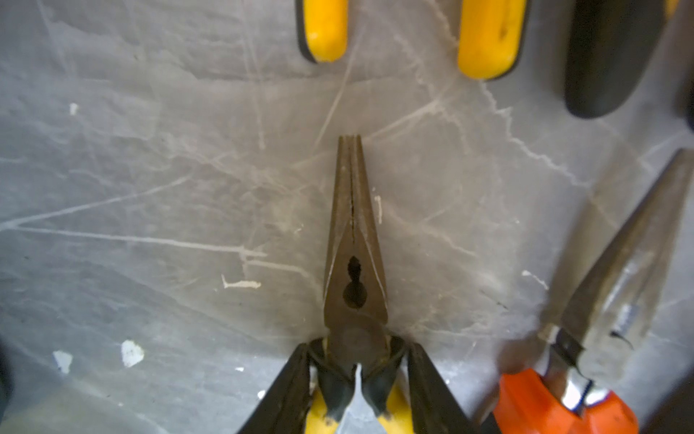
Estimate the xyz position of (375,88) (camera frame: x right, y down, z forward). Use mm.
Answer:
(6, -35, 70)

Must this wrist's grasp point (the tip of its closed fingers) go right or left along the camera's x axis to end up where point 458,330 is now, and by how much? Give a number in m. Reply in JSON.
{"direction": "right", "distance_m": 0.039}

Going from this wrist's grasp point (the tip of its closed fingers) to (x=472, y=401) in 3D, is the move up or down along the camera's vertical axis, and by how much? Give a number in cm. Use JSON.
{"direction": "down", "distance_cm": 2.1}

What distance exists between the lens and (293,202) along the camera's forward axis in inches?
3.12

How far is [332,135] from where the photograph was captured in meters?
0.074

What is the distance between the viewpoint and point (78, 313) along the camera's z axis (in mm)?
91

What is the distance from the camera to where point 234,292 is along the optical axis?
8.8cm

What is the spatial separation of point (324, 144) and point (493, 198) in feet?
0.184

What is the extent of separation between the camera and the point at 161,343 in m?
0.095

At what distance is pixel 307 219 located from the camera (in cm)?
8.1

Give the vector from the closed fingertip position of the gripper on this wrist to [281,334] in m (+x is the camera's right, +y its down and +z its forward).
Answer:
(-0.028, -0.009, -0.002)

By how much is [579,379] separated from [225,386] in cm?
13.1

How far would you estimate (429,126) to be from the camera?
7.3cm

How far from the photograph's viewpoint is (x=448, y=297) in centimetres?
8.9

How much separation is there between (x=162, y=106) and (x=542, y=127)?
11.3 centimetres

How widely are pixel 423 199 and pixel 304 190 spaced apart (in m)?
0.038

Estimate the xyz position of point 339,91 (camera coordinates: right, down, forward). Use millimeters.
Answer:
(-4, -34, 71)

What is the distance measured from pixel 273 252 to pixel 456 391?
0.299ft

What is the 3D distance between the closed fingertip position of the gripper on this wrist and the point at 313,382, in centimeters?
1.8

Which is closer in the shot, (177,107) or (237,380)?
(177,107)

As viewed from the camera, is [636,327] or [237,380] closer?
[636,327]

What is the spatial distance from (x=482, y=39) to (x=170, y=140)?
3.51 inches

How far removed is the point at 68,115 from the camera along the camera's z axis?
7.2 cm

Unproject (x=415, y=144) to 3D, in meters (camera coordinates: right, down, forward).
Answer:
(0.019, -0.021, 0.074)
